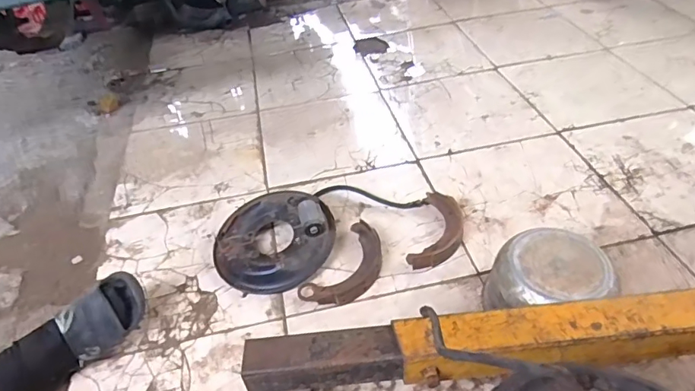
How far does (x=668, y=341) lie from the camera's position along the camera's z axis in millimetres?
707

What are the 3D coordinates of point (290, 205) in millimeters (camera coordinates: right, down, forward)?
(-131, 22, 1137)

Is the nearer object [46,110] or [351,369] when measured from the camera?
[351,369]

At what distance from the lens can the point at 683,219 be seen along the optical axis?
107.1 cm

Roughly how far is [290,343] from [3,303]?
2.291 ft

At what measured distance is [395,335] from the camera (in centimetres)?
73.4

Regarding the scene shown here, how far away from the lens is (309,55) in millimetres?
1790

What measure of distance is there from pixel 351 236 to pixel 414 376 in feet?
1.403

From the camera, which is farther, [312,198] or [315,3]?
[315,3]

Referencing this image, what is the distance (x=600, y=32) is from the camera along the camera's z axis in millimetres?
1689

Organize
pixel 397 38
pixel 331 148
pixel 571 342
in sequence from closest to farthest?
pixel 571 342
pixel 331 148
pixel 397 38

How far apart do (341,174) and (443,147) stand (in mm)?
295

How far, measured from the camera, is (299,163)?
132.2 centimetres

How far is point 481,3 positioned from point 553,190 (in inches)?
51.50

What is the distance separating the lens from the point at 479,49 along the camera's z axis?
5.658ft

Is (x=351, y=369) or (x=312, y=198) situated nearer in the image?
(x=351, y=369)

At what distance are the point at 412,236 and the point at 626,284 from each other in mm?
433

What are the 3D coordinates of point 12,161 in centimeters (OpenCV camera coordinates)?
(-97.6, -9.9, 143.2)

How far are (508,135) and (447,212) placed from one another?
15.93 inches

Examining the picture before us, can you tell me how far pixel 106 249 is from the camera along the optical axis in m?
1.143

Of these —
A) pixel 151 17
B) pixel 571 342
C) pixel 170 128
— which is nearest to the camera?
pixel 571 342

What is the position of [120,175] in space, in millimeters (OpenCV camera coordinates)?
(-623, -55, 1350)

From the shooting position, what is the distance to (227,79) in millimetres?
1708
